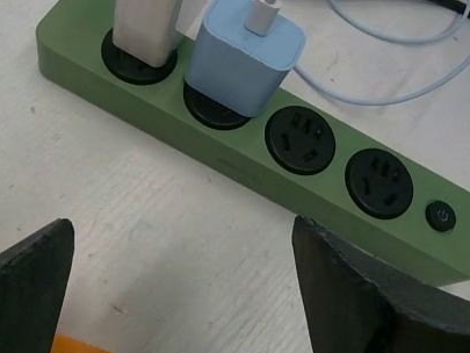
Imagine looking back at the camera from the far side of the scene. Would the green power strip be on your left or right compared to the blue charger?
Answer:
left
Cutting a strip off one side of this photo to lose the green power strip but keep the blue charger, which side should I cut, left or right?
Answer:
right
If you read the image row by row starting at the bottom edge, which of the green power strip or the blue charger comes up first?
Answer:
the green power strip
